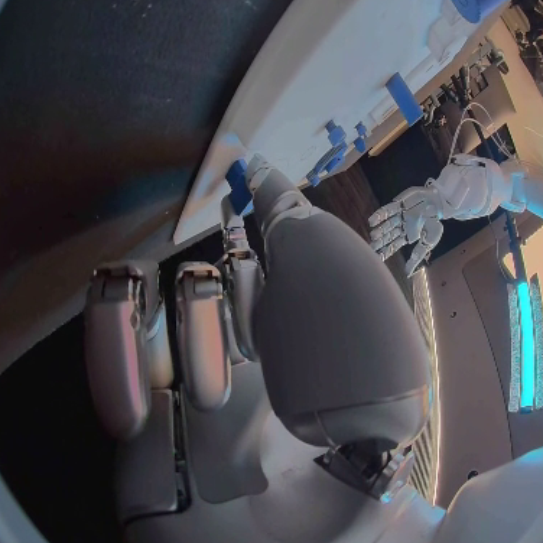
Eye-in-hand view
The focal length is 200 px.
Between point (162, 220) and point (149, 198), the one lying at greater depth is point (162, 220).
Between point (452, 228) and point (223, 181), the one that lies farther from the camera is point (452, 228).
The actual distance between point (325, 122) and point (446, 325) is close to 2231 millimeters.
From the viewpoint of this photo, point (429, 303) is 1847 millimeters away.
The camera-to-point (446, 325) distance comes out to 1441 millimeters.
